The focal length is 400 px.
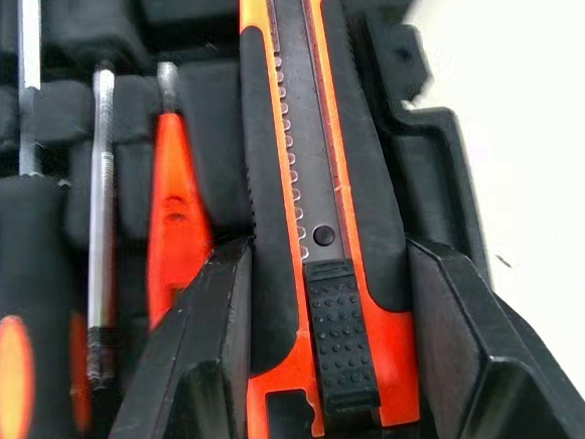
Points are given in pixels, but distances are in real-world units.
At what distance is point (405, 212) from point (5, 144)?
0.12 m

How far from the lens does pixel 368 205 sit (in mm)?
104

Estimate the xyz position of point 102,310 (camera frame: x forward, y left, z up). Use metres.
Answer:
(0.102, 0.049, -0.024)

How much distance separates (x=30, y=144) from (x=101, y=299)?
0.167 ft

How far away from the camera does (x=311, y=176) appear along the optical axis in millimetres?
108

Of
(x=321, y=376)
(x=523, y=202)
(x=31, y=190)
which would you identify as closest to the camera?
(x=321, y=376)

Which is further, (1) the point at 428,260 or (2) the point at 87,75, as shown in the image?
(2) the point at 87,75

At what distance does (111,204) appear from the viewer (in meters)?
0.11

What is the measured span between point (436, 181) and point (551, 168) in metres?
0.06

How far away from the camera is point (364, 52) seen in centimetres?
11.6

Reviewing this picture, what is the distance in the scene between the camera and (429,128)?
0.11 metres

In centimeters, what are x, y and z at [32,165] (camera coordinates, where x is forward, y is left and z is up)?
(11.4, 7.4, 1.5)

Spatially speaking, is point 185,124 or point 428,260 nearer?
point 428,260

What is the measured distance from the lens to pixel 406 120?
10.7 centimetres

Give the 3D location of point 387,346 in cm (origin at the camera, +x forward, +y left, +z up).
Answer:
(9.1, -2.2, -2.9)

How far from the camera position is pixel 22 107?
118 mm

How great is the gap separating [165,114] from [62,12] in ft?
0.17

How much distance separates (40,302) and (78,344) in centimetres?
1.4

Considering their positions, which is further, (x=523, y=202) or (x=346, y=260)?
(x=523, y=202)

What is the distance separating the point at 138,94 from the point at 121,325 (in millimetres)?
65

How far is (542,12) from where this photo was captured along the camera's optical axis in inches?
6.02

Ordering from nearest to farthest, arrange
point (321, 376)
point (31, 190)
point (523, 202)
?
point (321, 376) → point (31, 190) → point (523, 202)

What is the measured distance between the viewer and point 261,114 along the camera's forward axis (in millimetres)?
107
